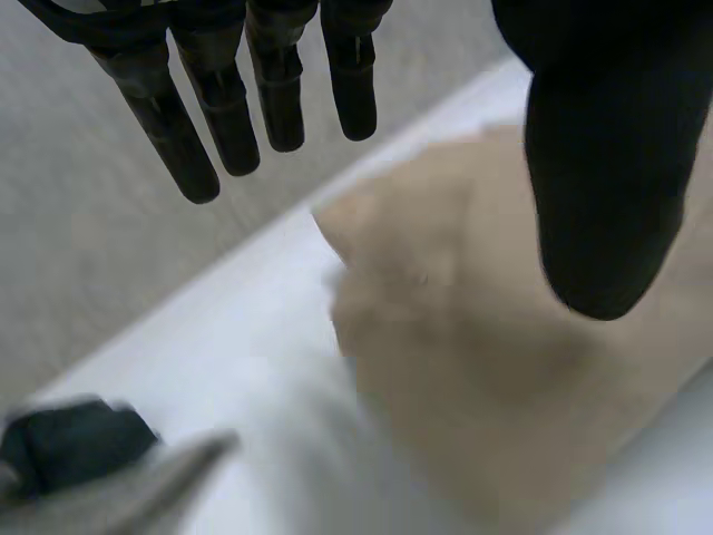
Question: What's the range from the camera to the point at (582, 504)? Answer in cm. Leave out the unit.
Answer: 14.8

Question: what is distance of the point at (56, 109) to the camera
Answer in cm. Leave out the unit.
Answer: 49.4

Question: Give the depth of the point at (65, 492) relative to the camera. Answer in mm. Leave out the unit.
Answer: 272

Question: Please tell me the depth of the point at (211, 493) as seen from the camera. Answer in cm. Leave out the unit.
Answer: 23.9

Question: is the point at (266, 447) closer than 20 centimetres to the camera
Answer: No.

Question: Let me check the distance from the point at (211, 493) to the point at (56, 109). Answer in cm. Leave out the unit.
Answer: 47.8

